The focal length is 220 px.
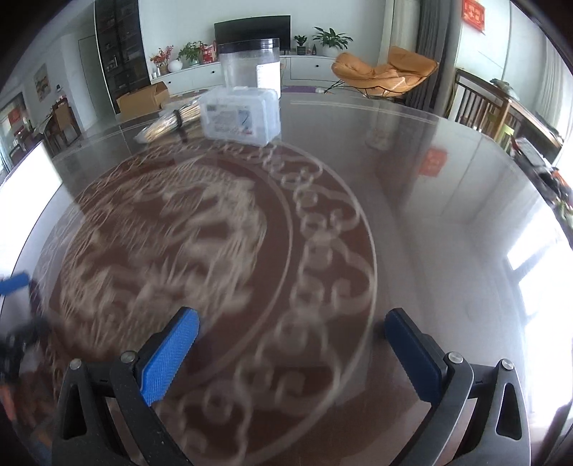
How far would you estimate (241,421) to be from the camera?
0.07m

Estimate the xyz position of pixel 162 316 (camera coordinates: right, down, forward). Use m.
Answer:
(-0.068, 0.038, 0.099)

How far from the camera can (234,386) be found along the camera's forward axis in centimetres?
8.1

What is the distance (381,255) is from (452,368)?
0.08 metres

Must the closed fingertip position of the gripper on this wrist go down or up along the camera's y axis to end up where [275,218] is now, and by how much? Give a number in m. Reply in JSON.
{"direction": "up", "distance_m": 0.054}

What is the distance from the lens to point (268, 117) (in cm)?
17.8

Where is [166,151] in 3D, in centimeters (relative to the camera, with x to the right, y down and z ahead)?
(-13.9, -10.5, 20.2)

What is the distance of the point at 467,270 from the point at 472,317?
1.36 inches

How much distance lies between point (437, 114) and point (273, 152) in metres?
2.39

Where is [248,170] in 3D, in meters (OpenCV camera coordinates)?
(-0.034, -0.062, 0.171)

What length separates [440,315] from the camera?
9.9 cm

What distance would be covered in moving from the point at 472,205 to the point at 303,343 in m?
0.20

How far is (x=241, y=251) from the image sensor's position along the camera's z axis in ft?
0.41

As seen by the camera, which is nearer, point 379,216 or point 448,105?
point 379,216

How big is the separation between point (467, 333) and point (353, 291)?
0.08 m

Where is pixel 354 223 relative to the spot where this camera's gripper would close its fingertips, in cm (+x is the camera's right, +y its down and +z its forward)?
(4.0, -5.1, 0.8)

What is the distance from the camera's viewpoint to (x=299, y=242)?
0.13 meters

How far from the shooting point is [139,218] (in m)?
0.14

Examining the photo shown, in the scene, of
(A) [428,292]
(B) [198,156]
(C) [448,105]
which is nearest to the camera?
(A) [428,292]

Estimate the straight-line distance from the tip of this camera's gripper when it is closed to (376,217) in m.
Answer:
0.08

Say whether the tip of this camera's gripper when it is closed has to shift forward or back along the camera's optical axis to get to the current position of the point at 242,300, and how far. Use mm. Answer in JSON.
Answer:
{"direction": "back", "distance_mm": 23}

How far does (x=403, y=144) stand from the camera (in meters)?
0.21

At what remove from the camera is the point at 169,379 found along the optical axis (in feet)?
0.22

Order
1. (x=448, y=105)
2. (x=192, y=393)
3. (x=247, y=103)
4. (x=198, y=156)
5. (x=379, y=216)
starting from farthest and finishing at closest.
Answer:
(x=448, y=105) → (x=198, y=156) → (x=247, y=103) → (x=379, y=216) → (x=192, y=393)

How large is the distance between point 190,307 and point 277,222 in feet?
0.24

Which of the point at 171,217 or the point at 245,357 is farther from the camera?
the point at 171,217

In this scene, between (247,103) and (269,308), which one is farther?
(247,103)
